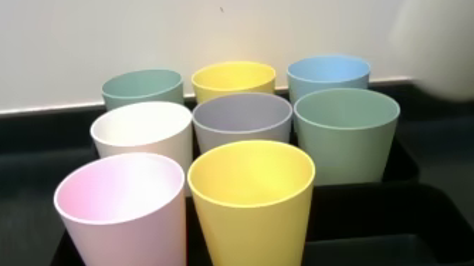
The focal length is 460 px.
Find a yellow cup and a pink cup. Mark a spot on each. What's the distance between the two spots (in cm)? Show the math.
Yellow cup: at (253, 175), depth ≈ 30.3 cm
Pink cup: at (121, 197), depth ≈ 30.1 cm
Offset across the image ≈ 8.7 cm
Depth offset = 30.3 − 30.1 = 0.2 cm
Total distance = √(offset across the image² + depth offset²) = √(8.7² + 0.2²) = 8.7 cm
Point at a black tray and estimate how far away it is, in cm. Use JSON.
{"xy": [395, 243], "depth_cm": 33.5}
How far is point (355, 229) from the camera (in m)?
0.339
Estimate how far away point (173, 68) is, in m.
0.466
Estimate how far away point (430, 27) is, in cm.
20.3
